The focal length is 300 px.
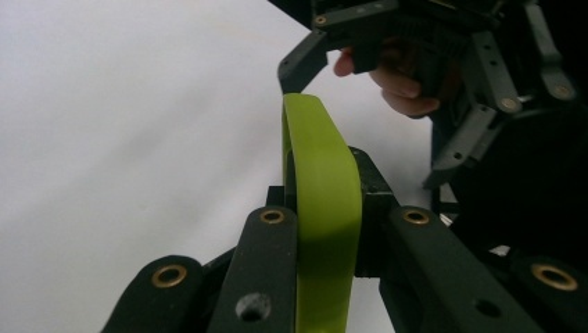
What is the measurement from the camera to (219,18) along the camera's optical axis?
15.59 inches

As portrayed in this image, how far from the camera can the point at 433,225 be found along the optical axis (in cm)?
6.9

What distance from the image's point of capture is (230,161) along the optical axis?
0.900 feet

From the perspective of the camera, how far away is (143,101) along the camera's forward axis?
27.0 cm

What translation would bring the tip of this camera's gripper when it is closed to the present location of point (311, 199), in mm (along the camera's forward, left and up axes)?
(-39, 6, -1)

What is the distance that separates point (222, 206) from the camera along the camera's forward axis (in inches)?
9.66

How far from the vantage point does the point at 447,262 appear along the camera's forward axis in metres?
0.056

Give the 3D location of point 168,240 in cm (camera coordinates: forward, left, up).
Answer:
(21.1, 8.8, -5.3)

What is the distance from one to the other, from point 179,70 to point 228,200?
15.6 cm

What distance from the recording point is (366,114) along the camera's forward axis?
1.370 ft

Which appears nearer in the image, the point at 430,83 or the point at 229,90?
the point at 430,83

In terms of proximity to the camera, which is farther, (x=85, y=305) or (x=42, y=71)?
(x=42, y=71)

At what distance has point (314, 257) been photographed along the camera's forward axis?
0.075 meters

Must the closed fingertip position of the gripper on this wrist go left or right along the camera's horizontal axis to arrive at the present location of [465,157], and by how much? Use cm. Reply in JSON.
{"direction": "right", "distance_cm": 6.4}

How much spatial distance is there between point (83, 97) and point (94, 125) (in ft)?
0.098

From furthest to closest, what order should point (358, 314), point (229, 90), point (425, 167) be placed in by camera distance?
point (425, 167), point (229, 90), point (358, 314)

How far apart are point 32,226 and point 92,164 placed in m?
0.055

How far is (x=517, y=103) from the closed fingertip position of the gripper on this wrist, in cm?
10.2

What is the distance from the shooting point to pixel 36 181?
19.7 cm

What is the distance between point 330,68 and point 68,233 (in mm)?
375

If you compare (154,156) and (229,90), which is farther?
(229,90)

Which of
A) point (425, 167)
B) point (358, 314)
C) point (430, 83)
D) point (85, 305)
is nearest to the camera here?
point (85, 305)

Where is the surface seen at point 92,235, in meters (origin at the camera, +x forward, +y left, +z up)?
(0.193, 0.130, -0.045)

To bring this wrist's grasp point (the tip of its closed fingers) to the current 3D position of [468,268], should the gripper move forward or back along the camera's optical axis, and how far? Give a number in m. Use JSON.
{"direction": "back", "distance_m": 0.058}

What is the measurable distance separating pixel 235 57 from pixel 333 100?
13.7cm

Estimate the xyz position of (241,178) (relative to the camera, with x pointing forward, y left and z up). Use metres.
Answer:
(0.269, 0.045, -0.011)
